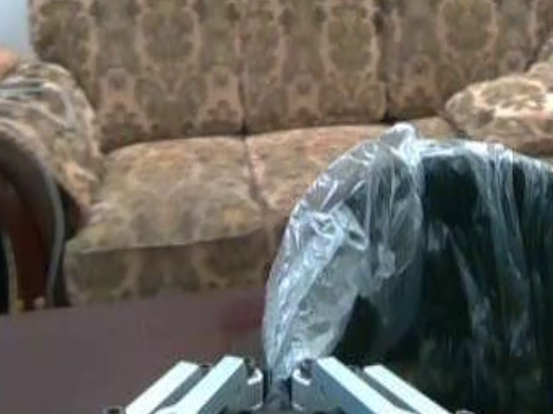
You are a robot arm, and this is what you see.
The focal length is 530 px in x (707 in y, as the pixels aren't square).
Prompt: How far does the spot at pixel <542, 29> lie from the point of view of this shot, in meters? Answer in a sentence.
Response: The range from the camera to the spot at pixel <542, 29> is 2.01 meters.

Prompt: depth from camera for the spot at pixel <531, 232>
Answer in meters. Answer in a sentence.
Response: The camera's distance to the spot at pixel <531, 232> comes out to 0.27 meters.

Prompt: Okay, the spot at pixel <489, 377> versus the spot at pixel <46, 144>: which one's closer to the camera? Answer in a sentence.
Response: The spot at pixel <489, 377> and the spot at pixel <46, 144> differ in depth, and the closer of them is the spot at pixel <489, 377>.

Prompt: Where along the depth axis is the spot at pixel <10, 55>, counting from the camera, in meters? Answer in a sentence.
Response: The depth of the spot at pixel <10, 55> is 1.76 meters.

Prompt: For this image, is the camera closer to the spot at pixel <84, 283> or not, when compared with the spot at pixel <523, 20>? Yes or no?
Response: yes

